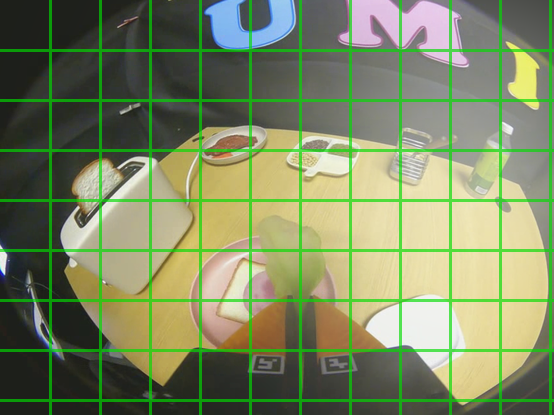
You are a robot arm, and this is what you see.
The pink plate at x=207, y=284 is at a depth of 270 mm.
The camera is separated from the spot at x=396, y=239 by 300 mm.
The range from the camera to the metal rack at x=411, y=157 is 357 mm.
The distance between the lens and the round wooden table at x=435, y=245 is 274 mm.
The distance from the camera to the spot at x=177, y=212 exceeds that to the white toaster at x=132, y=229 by 82 mm.
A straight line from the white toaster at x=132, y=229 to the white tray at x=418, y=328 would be 417 mm long.
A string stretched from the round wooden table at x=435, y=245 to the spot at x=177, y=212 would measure 437 mm.
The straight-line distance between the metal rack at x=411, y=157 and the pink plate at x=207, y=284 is 449 mm.
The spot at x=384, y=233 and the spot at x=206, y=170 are 443 mm apart.
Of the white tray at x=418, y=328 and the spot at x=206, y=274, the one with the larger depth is the spot at x=206, y=274.
